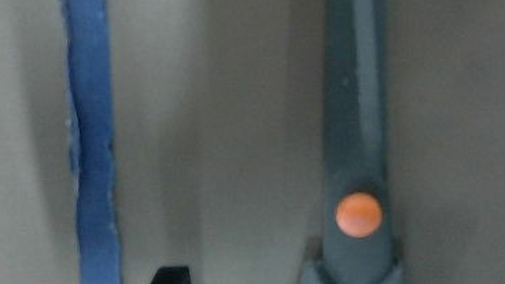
* **required jaw opening for the orange pivot (m):** 0.010
* **depth to the orange pivot (m):** 0.141
